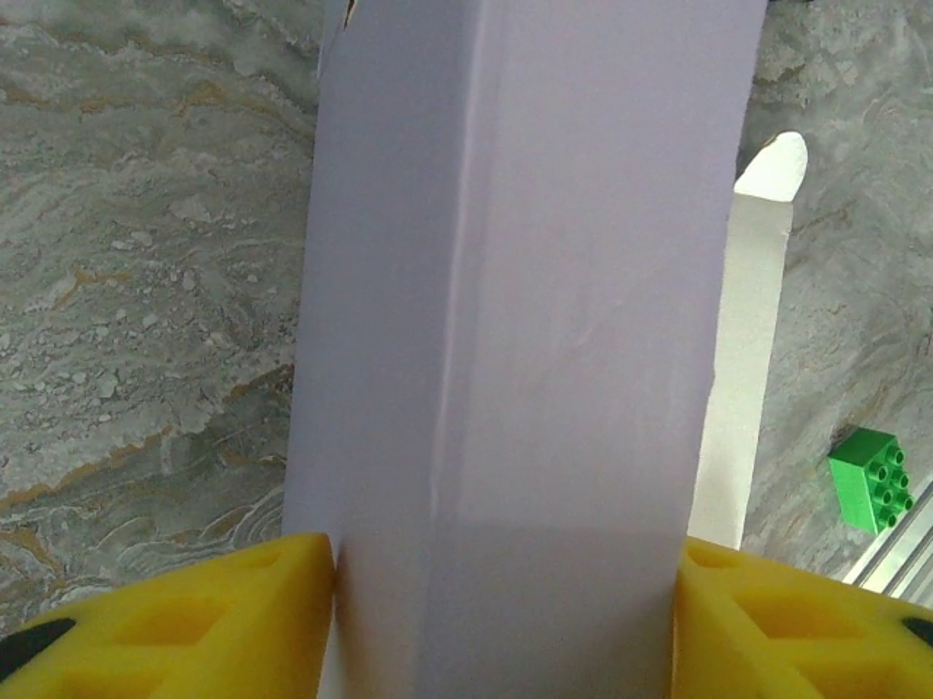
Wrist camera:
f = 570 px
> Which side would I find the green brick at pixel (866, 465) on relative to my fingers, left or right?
My answer: right.
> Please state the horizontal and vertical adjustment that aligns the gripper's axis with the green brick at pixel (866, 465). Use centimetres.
The gripper should go 20.6 centimetres to the right and 11.4 centimetres down.
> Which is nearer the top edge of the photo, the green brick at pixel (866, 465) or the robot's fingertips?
The green brick at pixel (866, 465) is nearer the top of the photo than the robot's fingertips.
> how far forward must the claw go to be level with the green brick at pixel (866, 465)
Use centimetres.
The green brick at pixel (866, 465): 18.0 centimetres.
